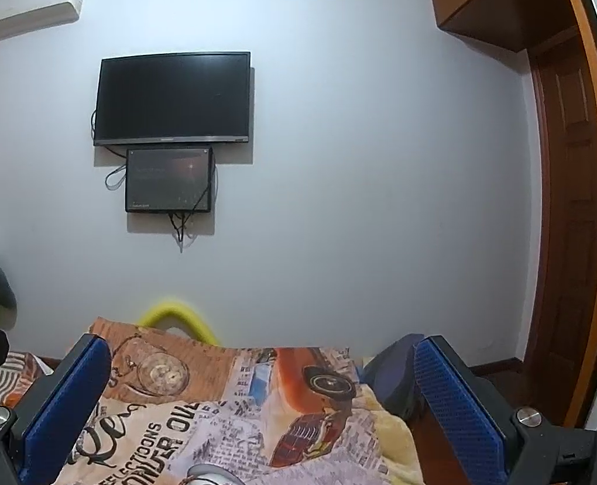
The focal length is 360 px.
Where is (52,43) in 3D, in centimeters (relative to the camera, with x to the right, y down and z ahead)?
(-127.1, -107.0, 137.6)

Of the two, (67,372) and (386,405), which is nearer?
(67,372)

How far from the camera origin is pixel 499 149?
5.990ft

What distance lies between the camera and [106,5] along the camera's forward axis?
140.9cm

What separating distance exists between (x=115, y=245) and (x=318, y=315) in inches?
40.21

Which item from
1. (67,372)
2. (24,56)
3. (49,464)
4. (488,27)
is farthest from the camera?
(488,27)

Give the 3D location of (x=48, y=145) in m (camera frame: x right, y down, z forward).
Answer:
(-1.220, -0.485, 1.433)

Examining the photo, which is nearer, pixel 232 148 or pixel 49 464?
pixel 49 464

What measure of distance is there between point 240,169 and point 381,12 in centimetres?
117.7

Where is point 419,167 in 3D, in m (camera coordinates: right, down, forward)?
(0.623, -0.378, 1.746)

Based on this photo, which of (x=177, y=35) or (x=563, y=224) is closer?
(x=177, y=35)

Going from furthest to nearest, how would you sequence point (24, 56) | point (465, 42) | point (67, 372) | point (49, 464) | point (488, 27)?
point (465, 42), point (488, 27), point (24, 56), point (67, 372), point (49, 464)

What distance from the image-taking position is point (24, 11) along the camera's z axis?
3.888 feet

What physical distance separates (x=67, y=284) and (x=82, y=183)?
503mm

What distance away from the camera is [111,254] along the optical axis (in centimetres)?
153.6

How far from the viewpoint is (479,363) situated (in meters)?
1.940

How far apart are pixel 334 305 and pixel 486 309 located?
957mm

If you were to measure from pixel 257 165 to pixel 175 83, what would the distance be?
1.760 ft

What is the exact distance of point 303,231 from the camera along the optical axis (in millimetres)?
1674

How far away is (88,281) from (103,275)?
90 mm

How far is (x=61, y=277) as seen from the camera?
1496 millimetres

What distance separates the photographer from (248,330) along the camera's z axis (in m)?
1.671

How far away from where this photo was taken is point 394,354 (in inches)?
63.54
